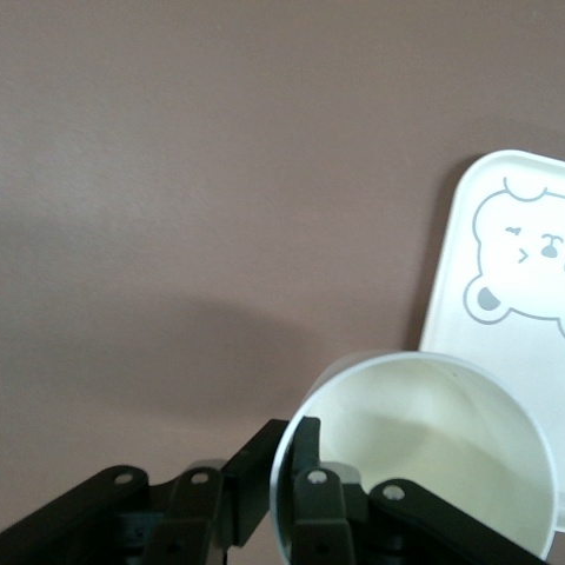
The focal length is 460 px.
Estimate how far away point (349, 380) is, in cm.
19.7
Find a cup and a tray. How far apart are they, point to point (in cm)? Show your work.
Cup: pixel (425, 418), depth ~ 19.6 cm
Tray: pixel (562, 288), depth ~ 28.4 cm
Offset in the image plane ~ 12.0 cm
Depth offset = 28.4 - 19.6 = 8.8 cm
Straight-line distance = sqrt(offset in the image plane**2 + depth offset**2) = sqrt(12.0**2 + 8.8**2) = 14.9 cm
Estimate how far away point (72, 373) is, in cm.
27.4
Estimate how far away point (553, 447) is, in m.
0.290
